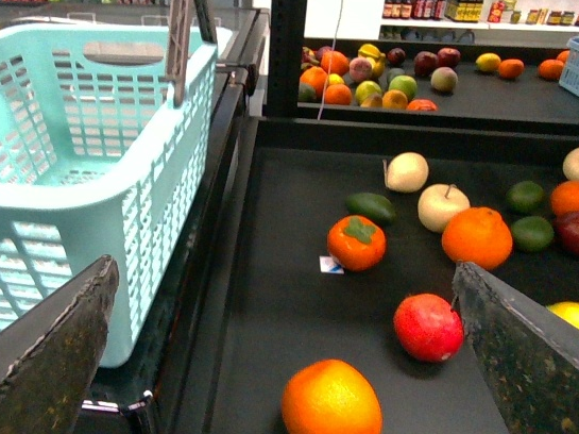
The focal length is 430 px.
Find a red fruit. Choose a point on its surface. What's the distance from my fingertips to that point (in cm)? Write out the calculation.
Where the fingertips would meet: at (283, 273), depth ≈ 10.2 cm
Red fruit: at (428, 327), depth ≈ 49.5 cm
Ahead = object depth − fingertip depth = 49.5 − 10.2 = 39.3 cm
Right of the fingertips ≈ 20.5 cm
Down from the fingertips ≈ 14.7 cm
Distance = √(ahead² + right² + down²) = √(39.3² + 20.5² + 14.7²) = 46.7 cm
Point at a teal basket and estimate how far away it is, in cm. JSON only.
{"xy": [46, 136], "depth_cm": 55.1}
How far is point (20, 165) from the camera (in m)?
0.507
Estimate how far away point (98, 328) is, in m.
0.092
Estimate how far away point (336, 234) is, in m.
0.644
